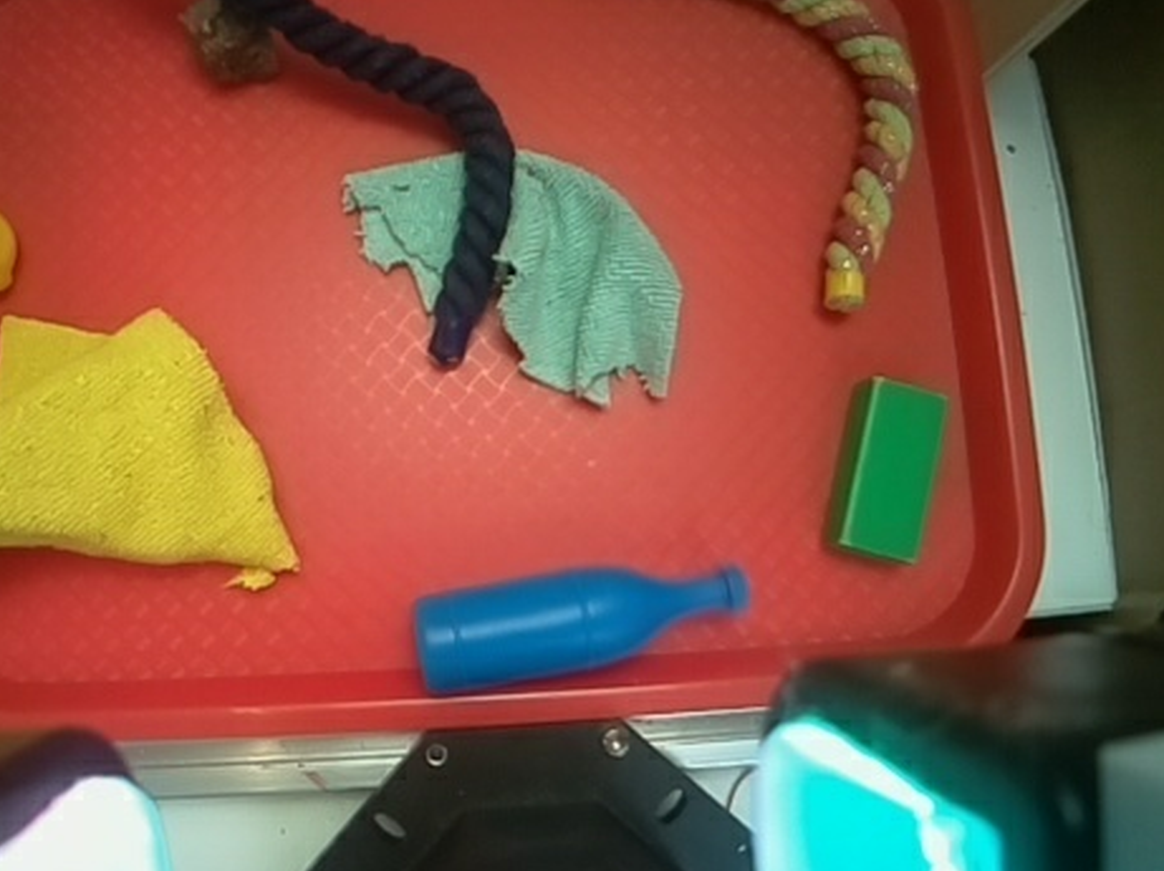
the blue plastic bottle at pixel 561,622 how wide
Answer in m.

Roughly 0.034 metres.

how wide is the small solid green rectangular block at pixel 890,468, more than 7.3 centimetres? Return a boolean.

False

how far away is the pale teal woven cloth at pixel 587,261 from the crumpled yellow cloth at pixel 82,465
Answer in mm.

Roughly 199 millimetres.

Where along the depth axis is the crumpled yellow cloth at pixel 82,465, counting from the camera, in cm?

Roughly 28.7 centimetres.

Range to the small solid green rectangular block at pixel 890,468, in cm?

Roughly 30.7 centimetres.

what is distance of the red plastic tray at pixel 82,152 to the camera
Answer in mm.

Roughly 324 millimetres.

